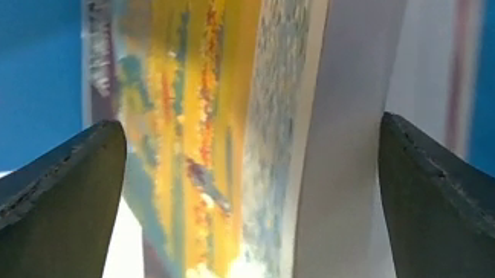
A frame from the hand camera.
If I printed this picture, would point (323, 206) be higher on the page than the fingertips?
No.
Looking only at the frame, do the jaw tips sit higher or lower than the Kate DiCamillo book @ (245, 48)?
In the frame, the jaw tips appear lower than the Kate DiCamillo book @ (245, 48).
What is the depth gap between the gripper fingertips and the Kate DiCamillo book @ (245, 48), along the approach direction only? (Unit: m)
I'd say 0.017 m.
